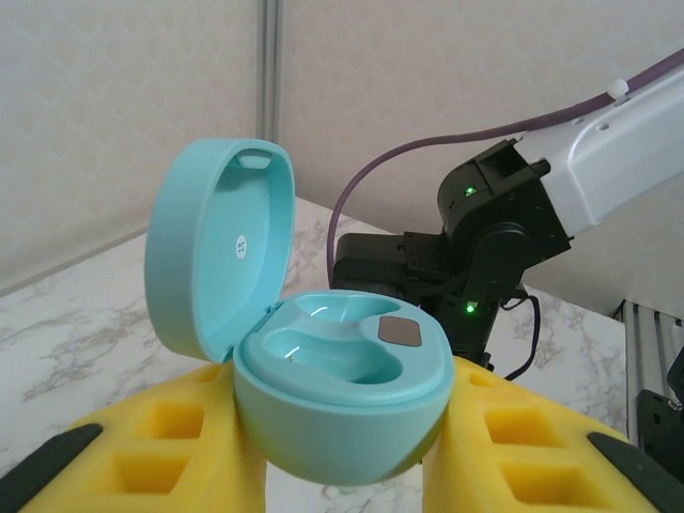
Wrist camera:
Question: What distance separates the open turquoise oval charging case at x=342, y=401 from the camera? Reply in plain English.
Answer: From the viewpoint of this photo, the open turquoise oval charging case at x=342, y=401 is 5.9 cm away.

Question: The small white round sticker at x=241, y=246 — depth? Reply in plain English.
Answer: From the lens, the small white round sticker at x=241, y=246 is about 9.6 cm away.

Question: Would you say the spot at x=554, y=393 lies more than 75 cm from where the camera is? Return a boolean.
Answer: false

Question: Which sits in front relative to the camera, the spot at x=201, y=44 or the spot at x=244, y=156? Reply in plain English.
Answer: Of the spot at x=244, y=156 and the spot at x=201, y=44, the one nearer the lens is the spot at x=244, y=156.

